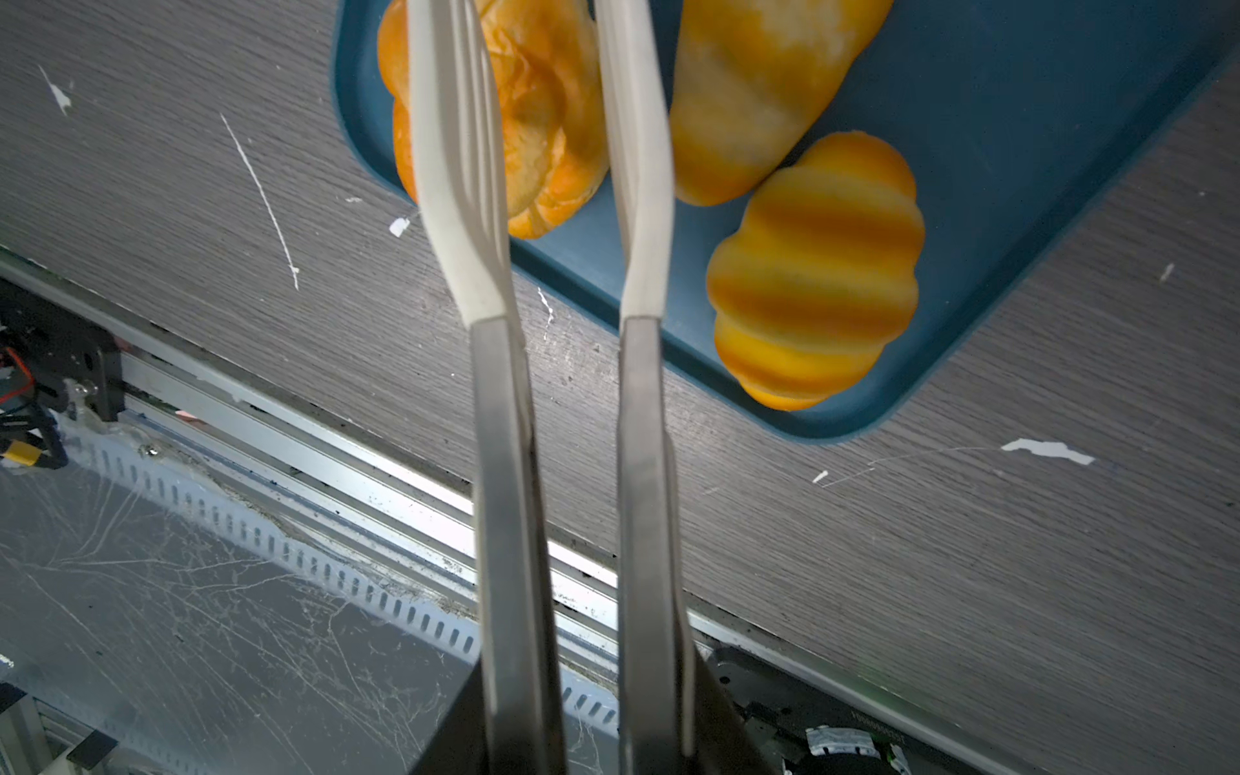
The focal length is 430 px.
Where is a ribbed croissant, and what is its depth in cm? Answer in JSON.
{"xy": [815, 268], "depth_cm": 13.4}
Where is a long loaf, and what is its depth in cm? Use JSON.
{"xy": [757, 86], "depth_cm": 12.8}
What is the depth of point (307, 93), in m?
0.20
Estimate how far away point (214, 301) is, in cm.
24.8
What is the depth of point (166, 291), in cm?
25.3
